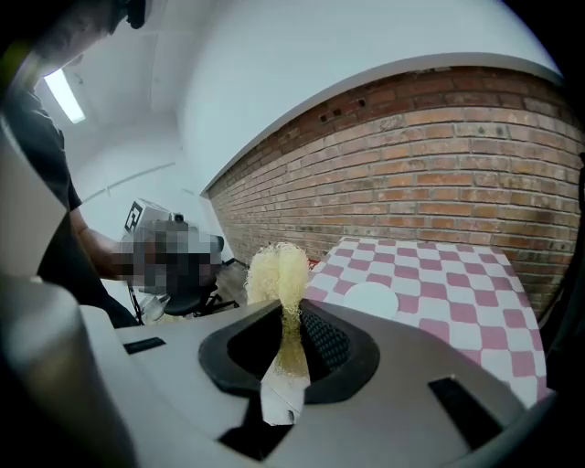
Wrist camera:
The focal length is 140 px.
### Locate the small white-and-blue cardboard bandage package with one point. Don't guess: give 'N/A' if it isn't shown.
N/A

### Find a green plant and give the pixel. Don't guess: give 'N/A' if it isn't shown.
N/A

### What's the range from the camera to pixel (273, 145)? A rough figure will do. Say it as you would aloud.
Eighty-two centimetres

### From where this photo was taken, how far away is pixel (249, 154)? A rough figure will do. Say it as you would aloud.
One hundred one centimetres

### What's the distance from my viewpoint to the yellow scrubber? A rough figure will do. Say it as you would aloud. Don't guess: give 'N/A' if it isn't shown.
Eleven centimetres

